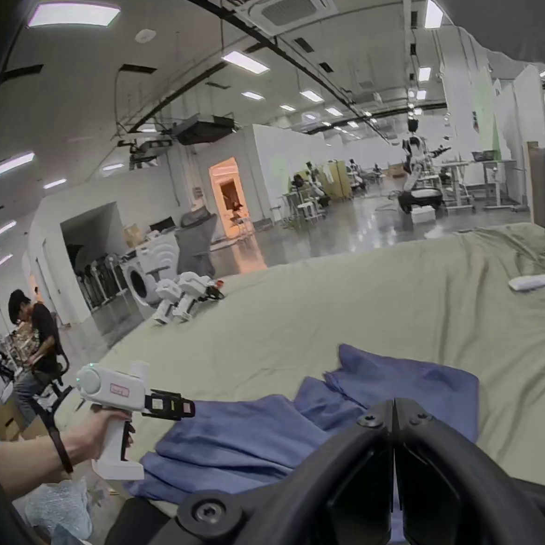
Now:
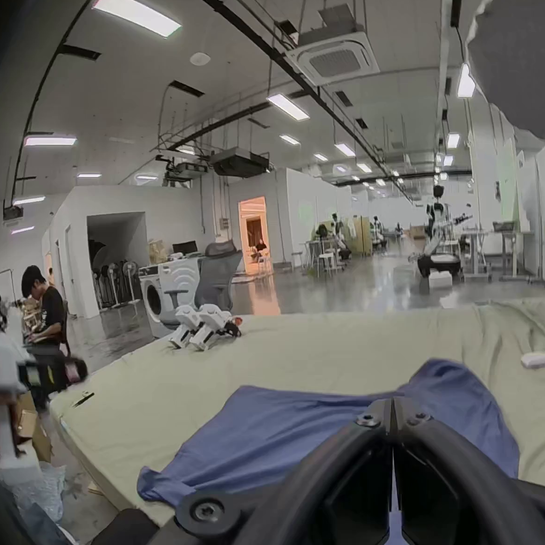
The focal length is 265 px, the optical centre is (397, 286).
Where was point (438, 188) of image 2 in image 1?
[412, 122]
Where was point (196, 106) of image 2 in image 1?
[151, 83]
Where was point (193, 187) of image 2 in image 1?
[160, 164]
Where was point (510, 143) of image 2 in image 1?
[484, 71]
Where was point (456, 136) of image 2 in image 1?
[427, 69]
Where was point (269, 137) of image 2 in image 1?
[230, 97]
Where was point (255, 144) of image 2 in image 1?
[217, 107]
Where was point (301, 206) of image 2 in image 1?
[273, 160]
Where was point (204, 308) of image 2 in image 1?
[181, 277]
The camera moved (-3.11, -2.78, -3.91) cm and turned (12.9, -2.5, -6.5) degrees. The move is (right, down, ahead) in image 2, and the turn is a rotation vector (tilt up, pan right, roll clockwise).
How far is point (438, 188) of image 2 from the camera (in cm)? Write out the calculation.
In image 1: (412, 122)
Lens distortion: too large to triangulate
Depth ≈ 421.4 cm
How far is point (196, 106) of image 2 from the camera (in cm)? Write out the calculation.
In image 1: (151, 83)
Lens distortion: too large to triangulate
Depth ≈ 474.4 cm
